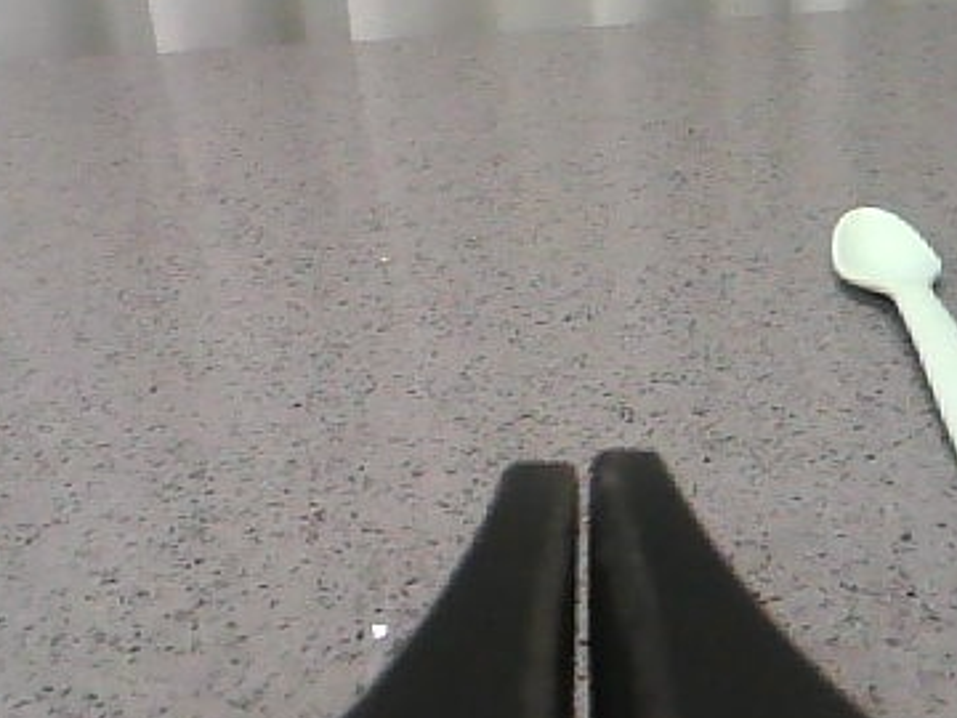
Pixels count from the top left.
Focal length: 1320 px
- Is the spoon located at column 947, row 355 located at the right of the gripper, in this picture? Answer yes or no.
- Yes.
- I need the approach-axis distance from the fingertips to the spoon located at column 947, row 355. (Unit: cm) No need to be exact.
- 22 centimetres ahead.
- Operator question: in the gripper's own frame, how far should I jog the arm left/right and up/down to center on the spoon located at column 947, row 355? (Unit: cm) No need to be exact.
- It's 11 centimetres to the right and 10 centimetres down in the gripper's frame.
